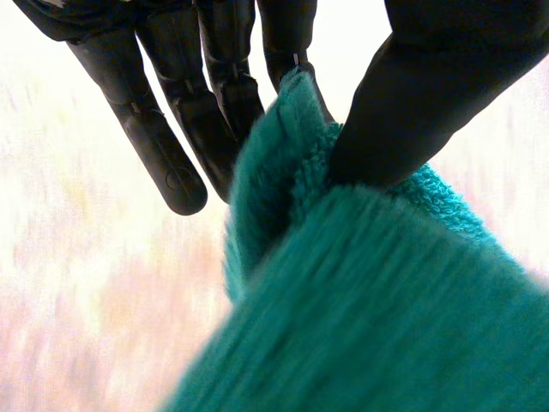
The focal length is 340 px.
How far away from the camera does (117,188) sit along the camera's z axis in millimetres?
490

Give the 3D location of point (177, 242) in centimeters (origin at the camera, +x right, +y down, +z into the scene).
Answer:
(-14.0, 4.8, 48.0)

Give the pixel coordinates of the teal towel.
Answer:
[369, 300]

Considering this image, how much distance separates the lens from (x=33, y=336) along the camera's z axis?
0.43 m

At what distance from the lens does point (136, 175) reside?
1.635 ft

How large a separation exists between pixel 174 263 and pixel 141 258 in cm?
4.5

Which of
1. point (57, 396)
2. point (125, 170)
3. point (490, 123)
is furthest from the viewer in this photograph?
point (490, 123)

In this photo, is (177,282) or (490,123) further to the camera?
(490,123)

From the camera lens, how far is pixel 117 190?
1.605 ft

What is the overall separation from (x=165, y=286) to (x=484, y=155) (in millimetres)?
562

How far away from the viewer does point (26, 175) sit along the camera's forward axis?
1.573 feet

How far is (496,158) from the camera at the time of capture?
58.0 centimetres

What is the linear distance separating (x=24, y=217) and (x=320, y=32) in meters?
0.56

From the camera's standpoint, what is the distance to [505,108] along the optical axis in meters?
0.61

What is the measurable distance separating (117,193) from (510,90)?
2.337 feet

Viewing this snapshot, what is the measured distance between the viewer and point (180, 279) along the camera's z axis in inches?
18.38

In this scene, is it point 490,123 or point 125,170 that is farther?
point 490,123

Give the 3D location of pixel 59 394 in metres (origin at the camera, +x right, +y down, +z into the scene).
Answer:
(-0.268, 0.230, 0.414)
